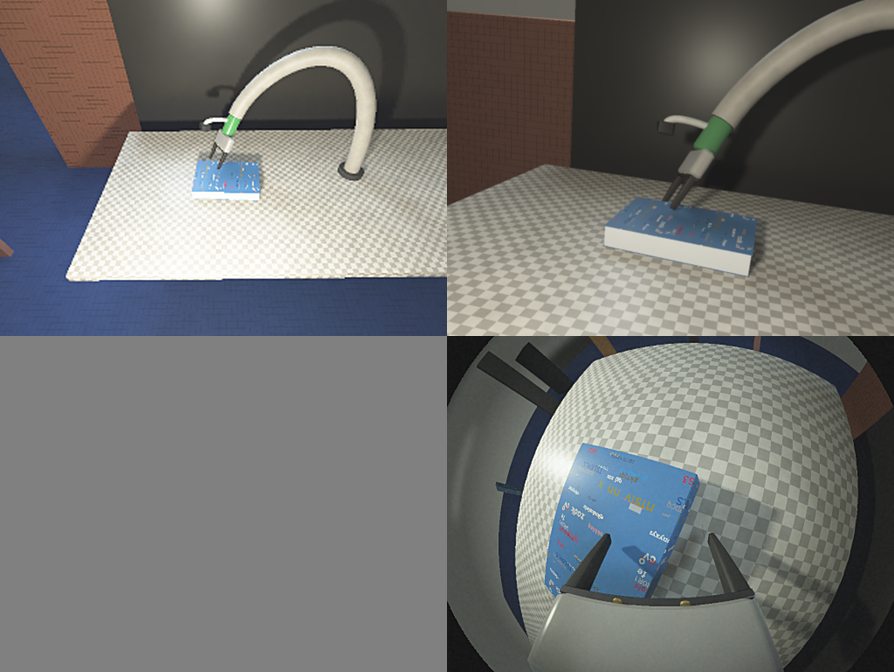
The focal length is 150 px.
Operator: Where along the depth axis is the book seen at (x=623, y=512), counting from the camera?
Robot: Roughly 137 mm.
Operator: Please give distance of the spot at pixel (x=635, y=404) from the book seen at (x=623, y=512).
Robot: Roughly 177 mm.
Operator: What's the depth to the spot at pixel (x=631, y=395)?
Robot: Roughly 205 mm.
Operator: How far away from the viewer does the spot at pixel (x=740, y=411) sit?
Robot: Roughly 156 mm.
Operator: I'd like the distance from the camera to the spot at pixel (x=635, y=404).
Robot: Roughly 198 mm.
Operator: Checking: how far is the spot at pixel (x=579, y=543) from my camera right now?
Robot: Roughly 147 mm.
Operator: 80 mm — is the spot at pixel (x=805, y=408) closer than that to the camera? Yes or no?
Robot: No.
